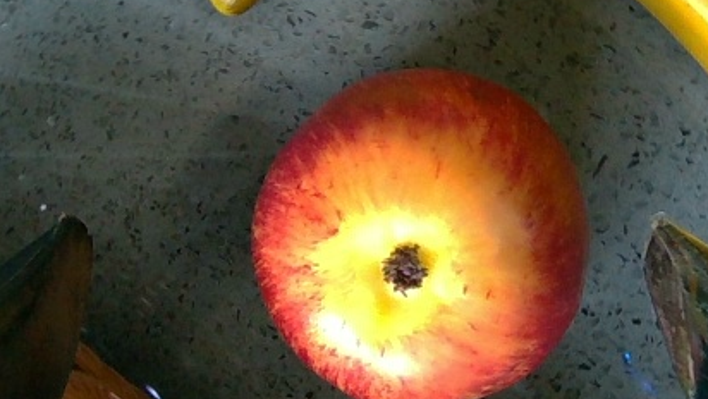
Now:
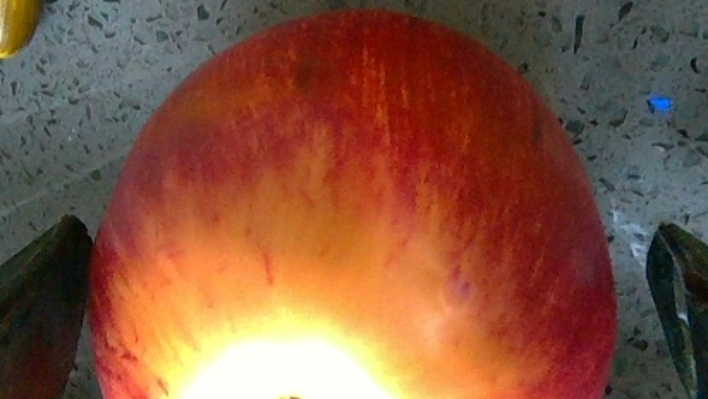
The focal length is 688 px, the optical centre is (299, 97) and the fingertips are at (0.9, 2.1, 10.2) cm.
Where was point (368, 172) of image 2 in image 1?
[502, 149]
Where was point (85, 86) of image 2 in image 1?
[260, 58]
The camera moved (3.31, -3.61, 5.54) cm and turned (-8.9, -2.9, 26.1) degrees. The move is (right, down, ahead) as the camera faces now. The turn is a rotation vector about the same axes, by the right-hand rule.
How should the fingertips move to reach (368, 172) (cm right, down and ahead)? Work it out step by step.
In image 1: (502, 149)
Lens distortion: small
Corrected for the turn = (502, 149) rotated by (8.9, 2.9, -26.1) degrees = (520, -60)
Shift in y = -60 - 172 = -232 px
Pixels from centre = -60 - 97 = -157 px
Depth = (focal length * move down - pixels from centre * move ahead) / shift = (688 * (-3.61) - (-157) * 5.54) / (-232) = (-2483.68 - (-869.78)) / (-232) = -1613.9 / (-232) = 7.0 cm
Right of the camera = (x - centre x) * depth / focal length = (368 - 299) * 7.0 / 688 = 0.7 cm
Down from the camera = (y - centre y) * depth / focal length = (172 - 97) * 7.0 / 688 = 0.8 cm
Offset = (right, down, depth) - fingertips = (0.7, 0.8, 7.0) - (0.9, 2.1, 10.2) = (-0.2, -1.3, -3.2) cm
Would closing now pinch that exact spot? no
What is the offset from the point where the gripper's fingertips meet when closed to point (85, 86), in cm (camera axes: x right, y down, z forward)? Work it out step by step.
In image 1: (260, 58)
Lens distortion: small
Corrected for the turn = (260, 58) rotated by (8.9, 2.9, -26.1) degrees = (256, -33)
Shift in x = 256 - 85 = 171 px
Pixels from centre = 256 - 299 = -43 px
Depth = (focal length * move right - pixels from centre * move ahead) / shift = (688 * 3.31 - (-43) * 5.54) / 171 = (2277.28 - (-238.22)) / 171 = 2515.5 / 171 = 14.7 cm
Right of the camera = (x - centre x) * depth / focal length = (85 - 299) * 14.7 / 688 = -4.6 cm
Down from the camera = (y - centre y) * depth / focal length = (86 - 97) * 14.7 / 688 = -0.2 cm
Offset = (right, down, depth) - fingertips = (-4.6, -0.2, 14.7) - (0.9, 2.1, 10.2) = (-5.5, -2.3, 4.5) cm
Would closing now pinch that exact spot? no
